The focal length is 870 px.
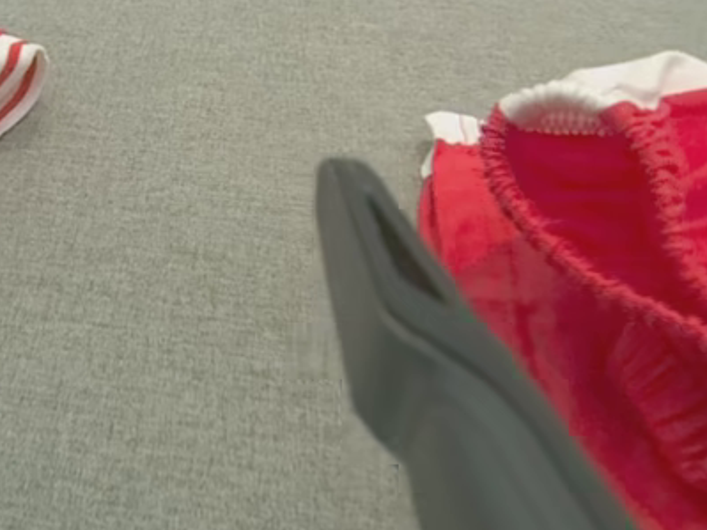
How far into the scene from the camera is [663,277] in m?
0.180

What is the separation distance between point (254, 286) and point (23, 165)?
7.9cm

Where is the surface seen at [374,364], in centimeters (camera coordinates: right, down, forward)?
(0.2, 1.0, 9.4)

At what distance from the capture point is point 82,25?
0.306m

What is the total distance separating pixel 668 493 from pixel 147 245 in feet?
0.415

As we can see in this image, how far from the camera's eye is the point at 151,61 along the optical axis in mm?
294

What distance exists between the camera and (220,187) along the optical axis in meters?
0.251

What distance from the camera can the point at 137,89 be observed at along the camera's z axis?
0.914 ft

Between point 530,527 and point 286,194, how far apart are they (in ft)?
0.608

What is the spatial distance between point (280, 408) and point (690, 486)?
7.9 cm

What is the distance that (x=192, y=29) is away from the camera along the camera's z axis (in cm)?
31.6

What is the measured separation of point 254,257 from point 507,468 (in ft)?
0.526

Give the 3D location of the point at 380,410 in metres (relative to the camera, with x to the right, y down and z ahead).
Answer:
(0.002, 0.015, 0.095)

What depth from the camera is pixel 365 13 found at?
0.347 m

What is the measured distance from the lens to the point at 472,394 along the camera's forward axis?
0.085 m

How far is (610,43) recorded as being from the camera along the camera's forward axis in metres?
0.351

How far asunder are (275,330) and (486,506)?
0.470 ft

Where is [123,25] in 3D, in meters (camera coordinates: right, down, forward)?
(-0.083, -0.089, 0.310)
